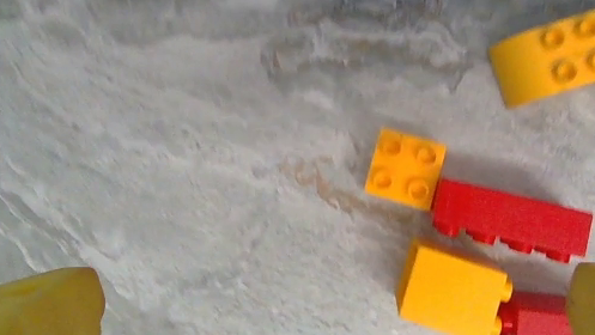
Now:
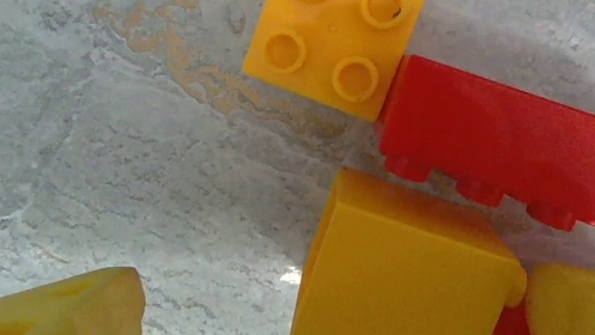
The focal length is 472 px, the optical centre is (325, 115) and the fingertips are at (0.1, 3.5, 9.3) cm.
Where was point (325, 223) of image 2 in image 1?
[410, 263]
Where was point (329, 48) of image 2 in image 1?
[405, 178]
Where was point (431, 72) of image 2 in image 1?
[453, 185]
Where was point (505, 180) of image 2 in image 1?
[496, 232]
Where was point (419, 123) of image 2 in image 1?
[451, 208]
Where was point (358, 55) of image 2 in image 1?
[418, 180]
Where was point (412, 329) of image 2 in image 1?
[459, 309]
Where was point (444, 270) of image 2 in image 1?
[470, 277]
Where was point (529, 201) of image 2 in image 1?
[509, 242]
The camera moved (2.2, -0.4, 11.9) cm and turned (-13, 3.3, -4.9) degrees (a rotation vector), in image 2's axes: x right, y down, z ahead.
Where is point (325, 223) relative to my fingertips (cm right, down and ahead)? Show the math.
In image 1: (410, 263)
Lens distortion: small
With the camera's turn undone = (410, 263) rotated by (13, -3.3, 4.9) degrees = (371, 156)
Disparity in y = 156 − 223 = -67 px
Pixels from centre = 156 − 115 = 41 px
Depth = (focal length × move down − pixels from centre × move ahead) / disparity = (472 × (-0.4) − 41 × 11.9) / (-67) = (-188.8 − 487.9) / (-67) = -676.7 / (-67) = 10.1 cm
Right of the camera = (x − centre x) × depth / focal length = (325 − 325) × 10.1 / 472 = 0.0 cm
Down from the camera = (y − centre y) × depth / focal length = (223 − 115) × 10.1 / 472 = 2.3 cm
From the fingertips = (right, down, depth) − fingertips = (0.0, 2.3, 10.1) − (0.1, 3.5, 9.3) = (-0.1, -1.2, 0.8) cm
Between the fingers? maybe
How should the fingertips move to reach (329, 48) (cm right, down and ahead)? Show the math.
In image 1: (405, 178)
Lens distortion: small
With the camera's turn undone = (405, 178) rotated by (13, -3.3, 4.9) degrees = (376, 76)
Disparity in x = 376 − 329 = 47 px
Pixels from centre = 376 − 325 = 51 px
Depth = (focal length × move right − pixels from centre × move ahead) / disparity = (472 × 2.2 − 51 × 11.9) / 47 = (1038.4 − 606.9) / 47 = 431.5 / 47 = 9.2 cm
Right of the camera = (x − centre x) × depth / focal length = (329 − 325) × 9.2 / 472 = 0.1 cm
Down from the camera = (y − centre y) × depth / focal length = (48 − 115) × 9.2 / 472 = -1.3 cm
From the fingertips = (right, down, depth) − fingertips = (0.1, -1.3, 9.2) − (0.1, 3.5, 9.3) = (0.0, -4.8, -0.1) cm
Between the fingers? no
